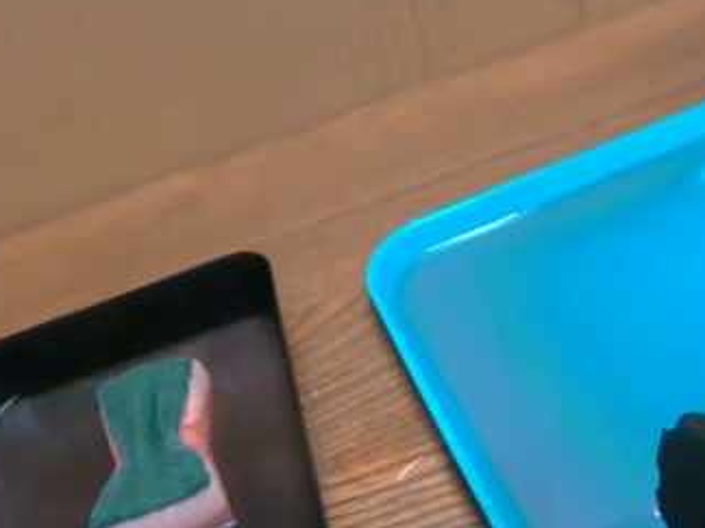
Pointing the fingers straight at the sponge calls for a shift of 0.062 meters to the left and 0.160 meters down.
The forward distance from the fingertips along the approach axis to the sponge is 0.124 meters.
